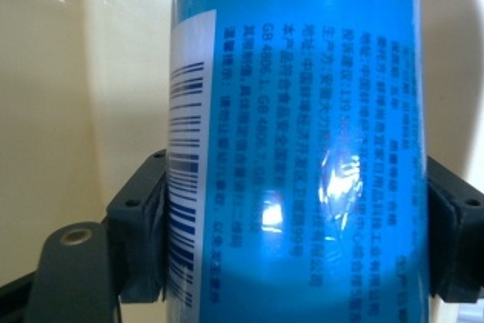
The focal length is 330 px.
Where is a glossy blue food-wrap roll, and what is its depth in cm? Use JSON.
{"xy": [298, 256], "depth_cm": 5.8}
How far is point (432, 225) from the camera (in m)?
0.075
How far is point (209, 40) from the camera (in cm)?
6.2
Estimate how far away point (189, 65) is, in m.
0.066
